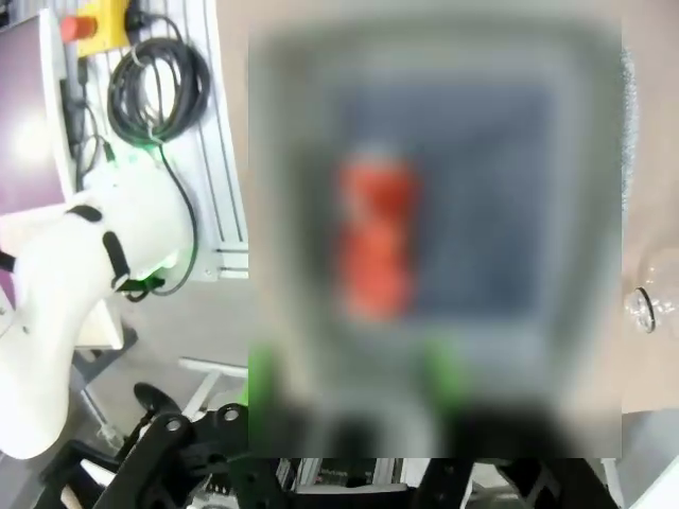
Query: which one is more distant point (67, 158) or point (28, 325)
Result: Farther: point (67, 158)
Query: In this photo, does point (654, 284) lie less than 61 cm from the point the shot was taken from? Write 1 for yes and 0 for no.
Result: 1
Query: Point (80, 455) vs point (64, 483): is the first one nearer the camera? Write 1 for yes and 0 for no.
Result: 0
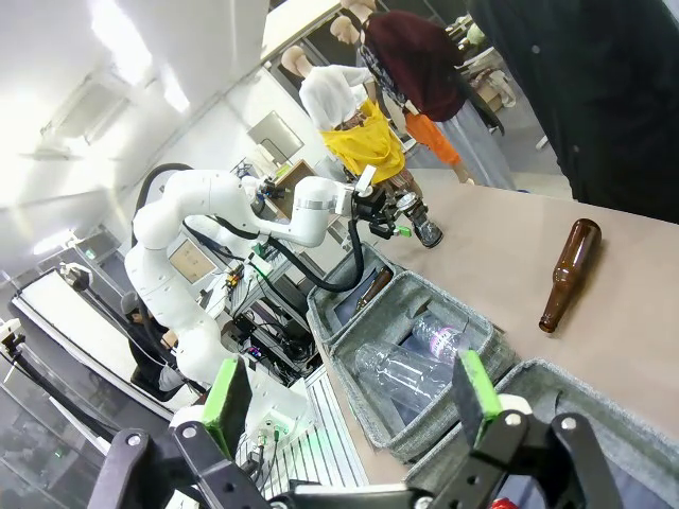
Query: In this photo, does point (305, 19) lie less than 200 cm from the point the shot was taken from? Write 1 for yes and 0 for no.
Result: 0
Query: Point (554, 204) vs point (171, 33): is the first one nearer the camera? Write 1 for yes and 0 for no.
Result: 1
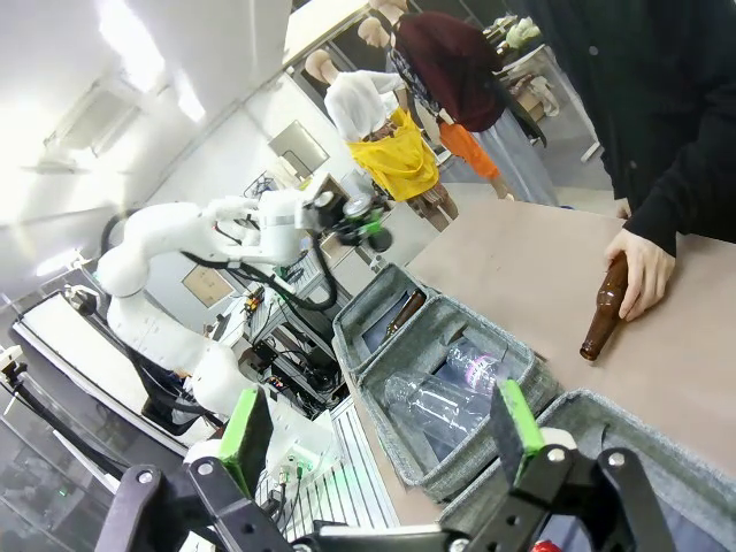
Query: In this photo, does point (47, 60) lie less than 270 cm from the point the shot was taken from? Write 1 for yes and 0 for no.
Result: 1
Query: Point (574, 508) vs point (128, 41): is the first one nearer the camera? Write 1 for yes and 0 for no.
Result: 1
